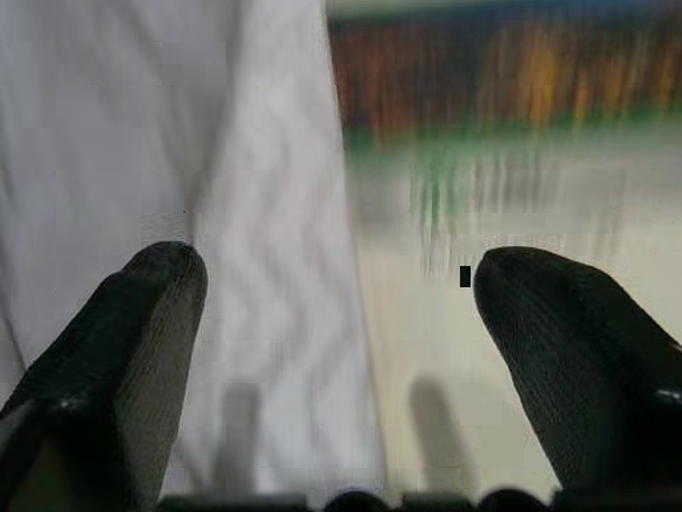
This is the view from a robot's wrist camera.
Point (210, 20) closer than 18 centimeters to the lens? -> No
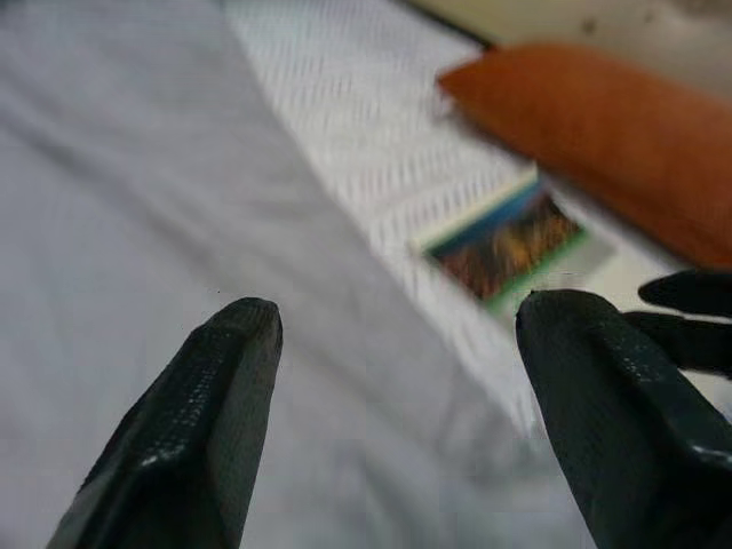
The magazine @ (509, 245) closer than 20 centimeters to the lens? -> No
